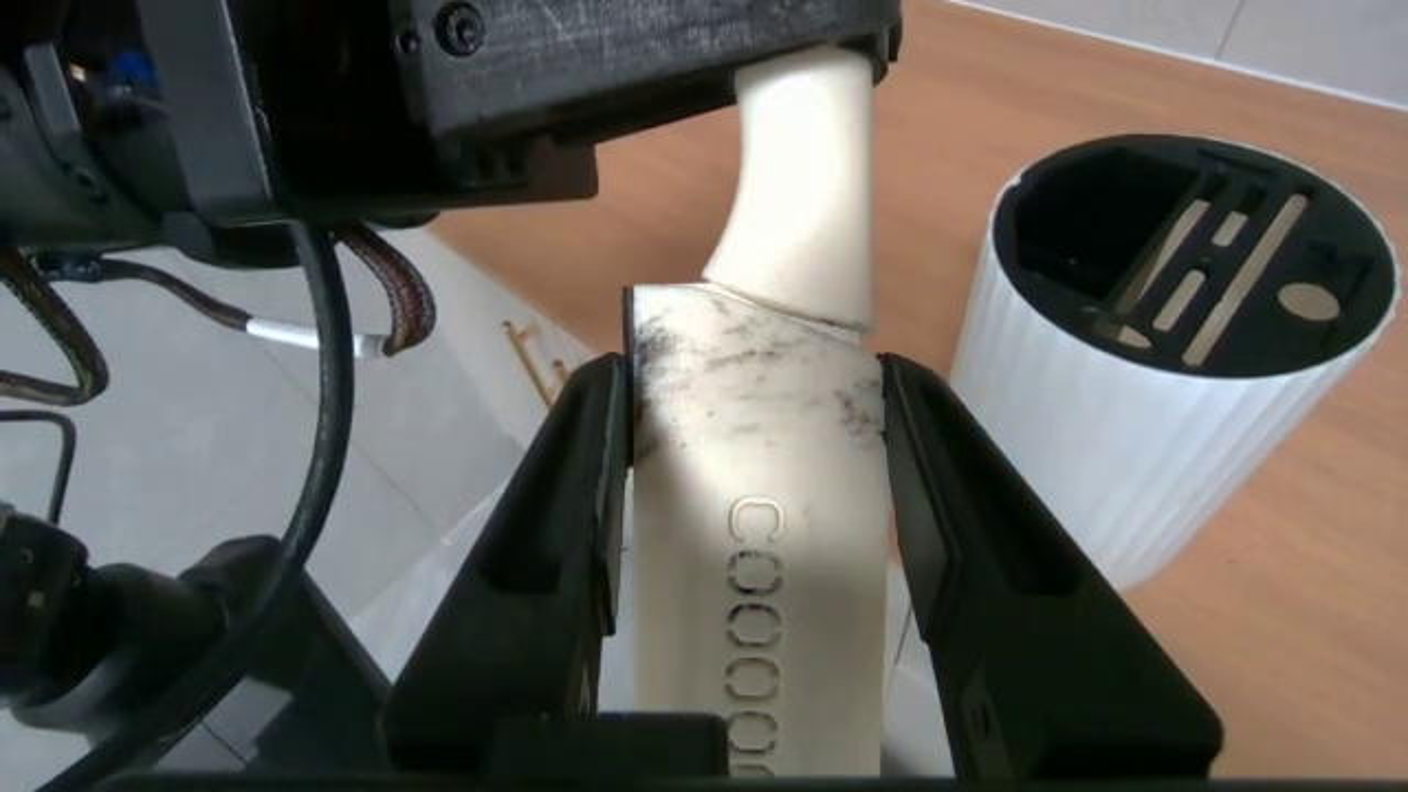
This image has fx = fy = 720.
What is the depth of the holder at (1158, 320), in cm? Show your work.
Physical size ≈ 15.9 cm
Edge pixels: (1010, 181), (1284, 439)
Size in pixels = √((1284 - 1010)² + (439 - 181)²) = 376 px
Distance = focal length × physical size / size in pixels = 720 × 15.9 / 376 = 30.4 cm
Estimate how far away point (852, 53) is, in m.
0.152
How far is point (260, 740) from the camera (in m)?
0.407
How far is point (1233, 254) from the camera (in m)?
0.300
